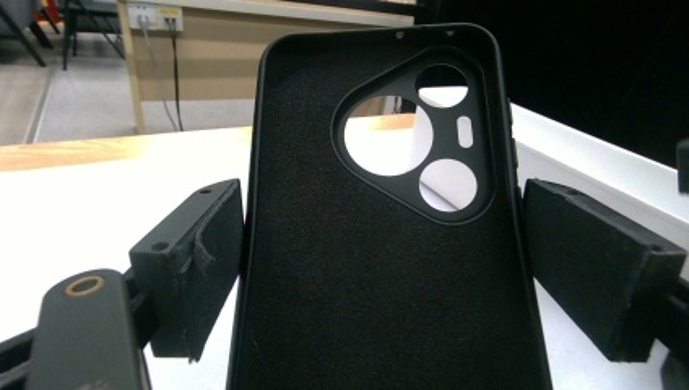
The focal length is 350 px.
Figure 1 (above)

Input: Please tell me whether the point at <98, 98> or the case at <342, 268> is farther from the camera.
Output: The point at <98, 98>
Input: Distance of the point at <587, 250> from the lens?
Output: Approximately 73 mm
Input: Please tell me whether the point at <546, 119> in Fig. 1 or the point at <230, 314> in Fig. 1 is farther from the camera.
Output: The point at <546, 119> in Fig. 1
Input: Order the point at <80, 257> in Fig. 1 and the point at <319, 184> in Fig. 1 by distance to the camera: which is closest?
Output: The point at <319, 184> in Fig. 1
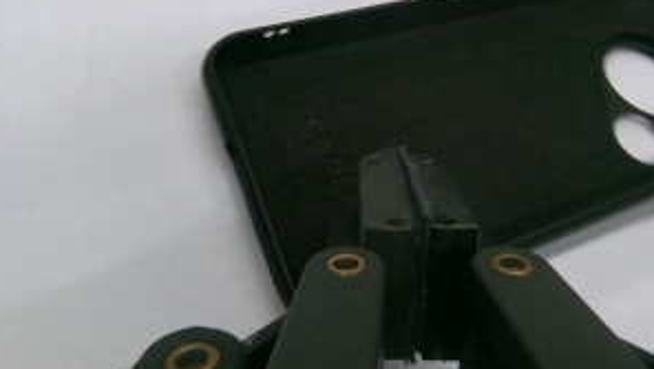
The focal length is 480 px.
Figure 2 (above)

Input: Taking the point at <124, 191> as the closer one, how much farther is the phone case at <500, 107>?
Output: Approximately 25 mm
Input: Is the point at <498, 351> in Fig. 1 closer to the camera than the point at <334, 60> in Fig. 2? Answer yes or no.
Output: Yes
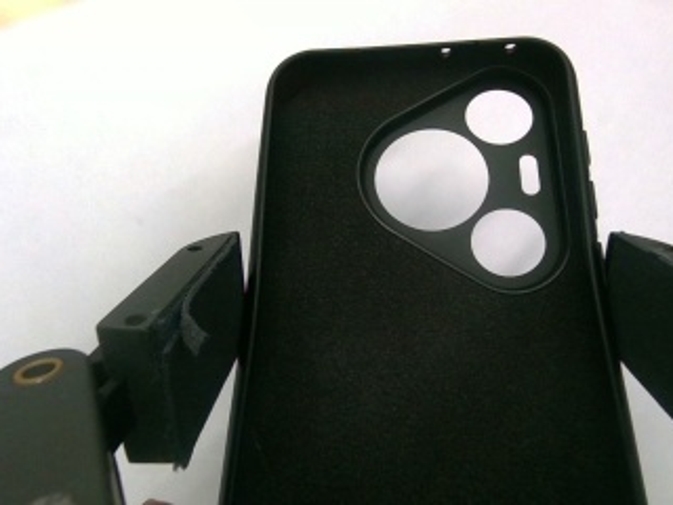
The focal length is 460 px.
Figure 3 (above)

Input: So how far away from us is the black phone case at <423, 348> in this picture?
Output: Approximately 93 mm
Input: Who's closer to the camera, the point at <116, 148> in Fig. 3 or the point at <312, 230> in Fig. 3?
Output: The point at <312, 230> in Fig. 3
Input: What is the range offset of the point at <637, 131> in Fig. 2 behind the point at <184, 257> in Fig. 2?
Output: Approximately 32 mm
